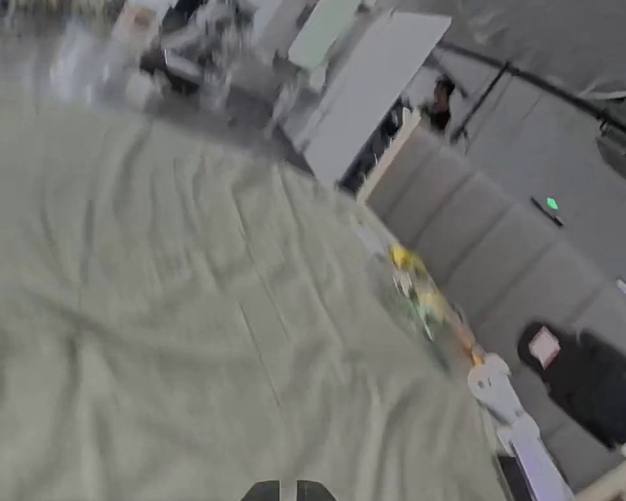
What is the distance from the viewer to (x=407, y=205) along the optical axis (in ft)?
3.787

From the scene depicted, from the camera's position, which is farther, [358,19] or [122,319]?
[358,19]

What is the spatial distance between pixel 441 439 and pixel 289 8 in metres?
5.930

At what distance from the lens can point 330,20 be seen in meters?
3.716

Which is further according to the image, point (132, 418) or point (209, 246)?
point (209, 246)

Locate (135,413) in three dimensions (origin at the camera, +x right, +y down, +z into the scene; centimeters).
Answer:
(-14.6, 12.9, 25.4)

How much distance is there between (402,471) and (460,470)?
13.0 cm

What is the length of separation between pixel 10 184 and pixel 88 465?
397 millimetres

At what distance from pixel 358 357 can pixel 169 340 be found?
28.0cm

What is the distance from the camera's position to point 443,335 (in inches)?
30.08

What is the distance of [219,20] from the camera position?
3.448m

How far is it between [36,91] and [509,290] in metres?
1.248

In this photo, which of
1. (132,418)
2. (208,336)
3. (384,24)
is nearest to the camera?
(132,418)

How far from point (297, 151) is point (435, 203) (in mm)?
3011

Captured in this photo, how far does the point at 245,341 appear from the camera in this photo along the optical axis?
409 millimetres

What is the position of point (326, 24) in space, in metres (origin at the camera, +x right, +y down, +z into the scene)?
(0.193, -2.599, 3.746)

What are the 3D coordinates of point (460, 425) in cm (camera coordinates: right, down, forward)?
(24.6, 27.4, 51.9)

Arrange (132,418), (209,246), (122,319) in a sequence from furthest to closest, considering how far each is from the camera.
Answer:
1. (209,246)
2. (122,319)
3. (132,418)

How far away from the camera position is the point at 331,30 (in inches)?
142.88

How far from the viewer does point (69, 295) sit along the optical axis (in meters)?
0.308

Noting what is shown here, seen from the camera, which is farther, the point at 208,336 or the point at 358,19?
the point at 358,19

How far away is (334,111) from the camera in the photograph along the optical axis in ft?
11.284

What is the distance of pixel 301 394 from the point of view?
38.8 centimetres
